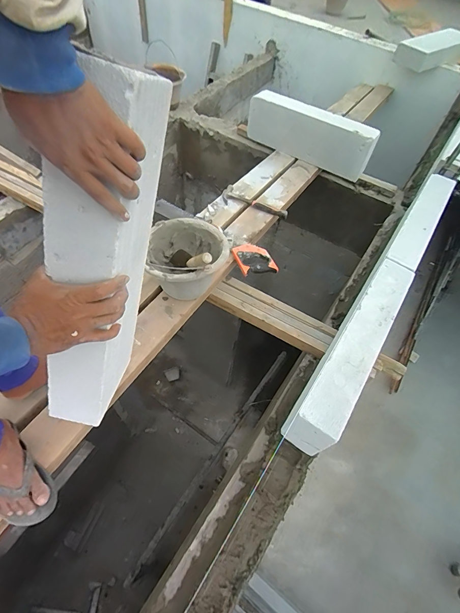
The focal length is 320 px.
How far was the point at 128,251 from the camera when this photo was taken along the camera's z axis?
0.501 meters

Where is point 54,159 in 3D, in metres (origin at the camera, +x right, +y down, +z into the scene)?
(-0.186, -0.156, 0.340)

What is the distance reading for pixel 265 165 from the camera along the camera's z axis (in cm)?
146.4

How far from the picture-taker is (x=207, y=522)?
0.782m

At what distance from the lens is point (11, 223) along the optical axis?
1287 mm

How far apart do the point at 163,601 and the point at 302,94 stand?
2.832 m

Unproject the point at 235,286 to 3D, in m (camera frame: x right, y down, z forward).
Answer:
(0.019, -0.070, 1.117)

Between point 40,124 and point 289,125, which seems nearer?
point 40,124

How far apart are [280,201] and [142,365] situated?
33.81 inches

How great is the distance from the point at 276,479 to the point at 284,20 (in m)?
2.665

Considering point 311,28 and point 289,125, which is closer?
point 289,125

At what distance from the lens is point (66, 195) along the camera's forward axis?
0.403 m

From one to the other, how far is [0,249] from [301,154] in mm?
1357

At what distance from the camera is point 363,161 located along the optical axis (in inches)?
52.77

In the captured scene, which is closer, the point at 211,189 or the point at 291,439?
the point at 291,439

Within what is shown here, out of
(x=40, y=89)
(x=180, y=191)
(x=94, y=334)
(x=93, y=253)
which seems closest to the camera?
(x=40, y=89)

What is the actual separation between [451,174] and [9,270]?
190.3 centimetres

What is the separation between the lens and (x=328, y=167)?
1.445m

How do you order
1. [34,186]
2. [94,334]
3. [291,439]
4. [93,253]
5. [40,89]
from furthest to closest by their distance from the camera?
[34,186] → [291,439] → [94,334] → [93,253] → [40,89]

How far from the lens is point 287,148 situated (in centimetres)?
149.3

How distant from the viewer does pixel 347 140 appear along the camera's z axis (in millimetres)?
1343

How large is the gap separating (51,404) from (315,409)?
54.1cm

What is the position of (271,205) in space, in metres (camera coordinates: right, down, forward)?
(0.166, -0.405, 1.289)
